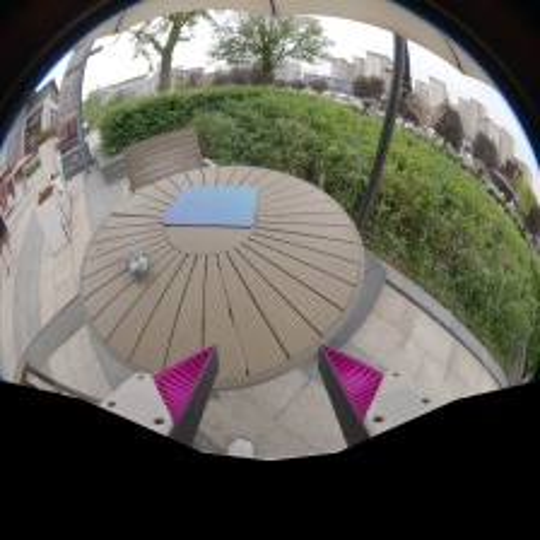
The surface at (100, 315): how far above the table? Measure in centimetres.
0.0

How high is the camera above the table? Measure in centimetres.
34.1

